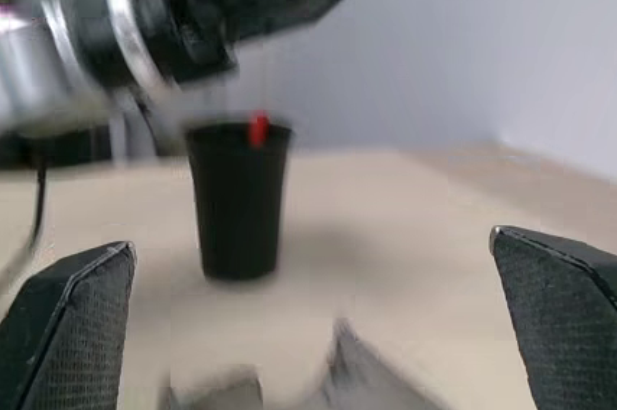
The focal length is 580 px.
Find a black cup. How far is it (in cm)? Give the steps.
Location: (239, 257)
Opposite edges: (196, 197), (281, 204)
Size in pixels = sqrt((281 - 196)^2 + (204 - 197)^2) = 85 px
Real size: about 6.1 cm
Depth = focal length * real size / size in pixels = 580 * 6.1 / 85 = 41.6 cm
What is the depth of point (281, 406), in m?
0.294
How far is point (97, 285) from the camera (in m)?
0.081
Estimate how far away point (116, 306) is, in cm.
8.9
